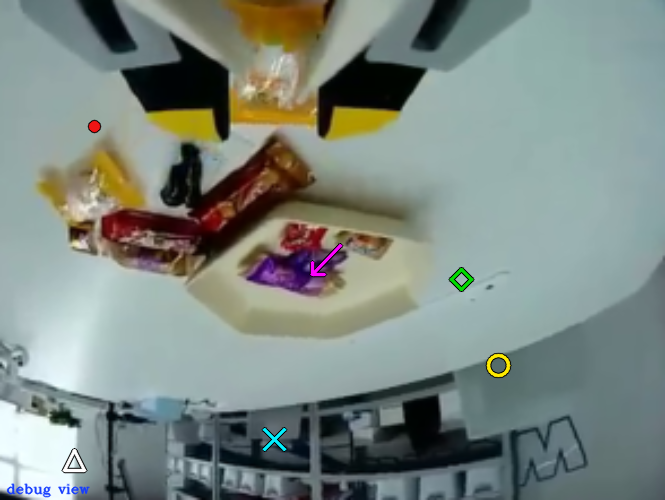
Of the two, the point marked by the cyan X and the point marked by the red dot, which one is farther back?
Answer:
point marked by the cyan X
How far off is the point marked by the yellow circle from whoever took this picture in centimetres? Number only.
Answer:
84.1
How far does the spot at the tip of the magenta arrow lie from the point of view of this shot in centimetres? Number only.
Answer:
25.7
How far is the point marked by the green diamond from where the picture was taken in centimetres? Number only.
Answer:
33.3
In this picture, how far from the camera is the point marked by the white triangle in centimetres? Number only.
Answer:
268.0
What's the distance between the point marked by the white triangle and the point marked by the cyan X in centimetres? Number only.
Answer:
397.1
